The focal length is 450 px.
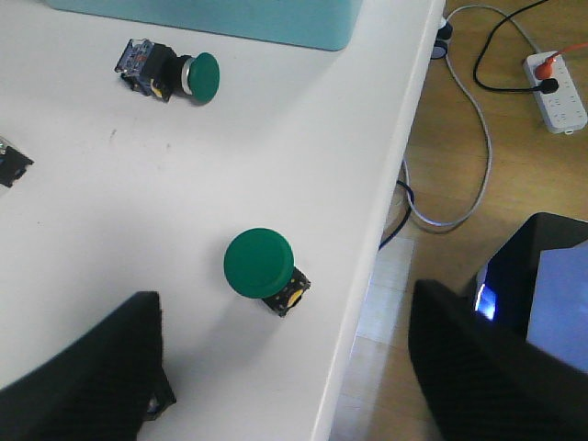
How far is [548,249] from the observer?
83.5 centimetres

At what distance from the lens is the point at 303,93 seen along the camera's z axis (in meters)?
0.360

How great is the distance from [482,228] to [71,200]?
944 millimetres

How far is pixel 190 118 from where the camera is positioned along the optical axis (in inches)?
14.54

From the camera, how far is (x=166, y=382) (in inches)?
11.67

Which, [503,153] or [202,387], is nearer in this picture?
[202,387]

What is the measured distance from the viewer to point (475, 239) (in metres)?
1.065

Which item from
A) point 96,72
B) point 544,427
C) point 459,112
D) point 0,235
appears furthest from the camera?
point 459,112

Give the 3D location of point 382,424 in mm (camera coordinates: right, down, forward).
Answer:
(187, 474, 963)

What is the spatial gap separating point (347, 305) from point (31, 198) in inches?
10.49

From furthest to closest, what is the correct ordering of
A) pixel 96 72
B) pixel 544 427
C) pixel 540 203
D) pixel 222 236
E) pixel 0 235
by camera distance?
pixel 540 203 > pixel 96 72 > pixel 0 235 > pixel 222 236 > pixel 544 427

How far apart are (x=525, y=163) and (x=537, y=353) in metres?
1.143

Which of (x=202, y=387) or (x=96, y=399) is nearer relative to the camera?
(x=96, y=399)

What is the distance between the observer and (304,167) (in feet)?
1.108

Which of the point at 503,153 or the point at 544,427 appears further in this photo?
the point at 503,153

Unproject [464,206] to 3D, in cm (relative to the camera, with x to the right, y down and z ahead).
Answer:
(41.2, 1.4, 109.6)

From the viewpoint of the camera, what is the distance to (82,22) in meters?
0.427

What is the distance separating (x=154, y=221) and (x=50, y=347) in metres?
0.112

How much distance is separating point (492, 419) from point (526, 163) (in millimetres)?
1152

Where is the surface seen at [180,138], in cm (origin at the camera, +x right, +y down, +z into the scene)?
(-9.2, -5.0, 36.5)

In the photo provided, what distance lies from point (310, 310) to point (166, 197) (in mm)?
141

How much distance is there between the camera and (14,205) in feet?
1.206

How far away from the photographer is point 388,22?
0.371 meters
